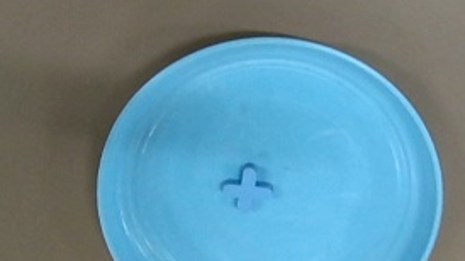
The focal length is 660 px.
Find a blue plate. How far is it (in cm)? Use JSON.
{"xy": [268, 175], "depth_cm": 38.8}
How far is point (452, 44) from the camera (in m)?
0.36
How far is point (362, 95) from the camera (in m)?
0.36
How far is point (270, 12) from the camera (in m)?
0.36
